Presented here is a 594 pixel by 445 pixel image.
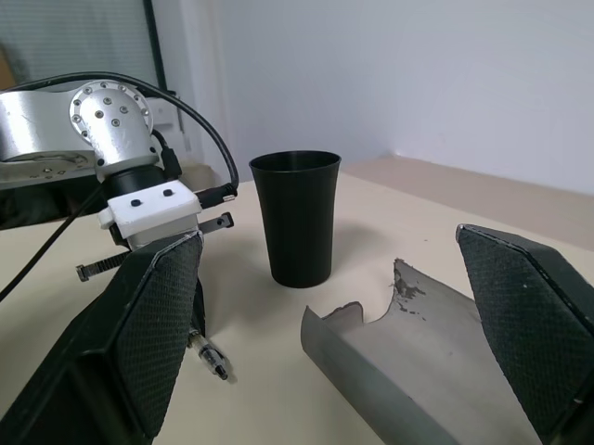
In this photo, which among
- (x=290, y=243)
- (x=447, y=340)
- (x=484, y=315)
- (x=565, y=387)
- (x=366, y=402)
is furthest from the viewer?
(x=290, y=243)

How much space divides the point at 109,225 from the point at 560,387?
9.39 inches

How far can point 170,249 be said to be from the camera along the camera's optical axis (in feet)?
0.260

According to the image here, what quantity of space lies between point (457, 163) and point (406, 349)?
522 mm

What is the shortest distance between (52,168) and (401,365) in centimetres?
27.7

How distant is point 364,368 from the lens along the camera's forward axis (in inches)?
7.95

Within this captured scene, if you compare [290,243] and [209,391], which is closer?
[209,391]

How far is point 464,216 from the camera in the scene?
46.8cm

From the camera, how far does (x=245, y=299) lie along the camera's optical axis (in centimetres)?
32.9

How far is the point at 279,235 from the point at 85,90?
0.182 meters

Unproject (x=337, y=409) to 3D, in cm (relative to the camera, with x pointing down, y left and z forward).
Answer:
(11.1, -2.7, 21.5)

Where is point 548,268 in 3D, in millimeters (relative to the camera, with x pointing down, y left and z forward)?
(9, -48, 69)

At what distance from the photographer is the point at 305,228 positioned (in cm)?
31.6

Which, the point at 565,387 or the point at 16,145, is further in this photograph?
the point at 16,145

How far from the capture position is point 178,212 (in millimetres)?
224

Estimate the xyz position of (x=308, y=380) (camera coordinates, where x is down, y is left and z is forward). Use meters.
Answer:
(0.103, -0.010, 0.237)

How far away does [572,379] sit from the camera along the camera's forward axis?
0.060 metres

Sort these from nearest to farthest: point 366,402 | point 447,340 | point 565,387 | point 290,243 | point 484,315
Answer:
point 565,387 < point 484,315 < point 366,402 < point 447,340 < point 290,243

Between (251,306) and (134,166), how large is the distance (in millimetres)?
149

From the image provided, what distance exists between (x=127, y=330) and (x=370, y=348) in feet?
0.746

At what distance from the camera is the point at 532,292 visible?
2.74 inches

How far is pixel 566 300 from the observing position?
0.204ft

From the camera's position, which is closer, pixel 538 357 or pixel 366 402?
pixel 538 357
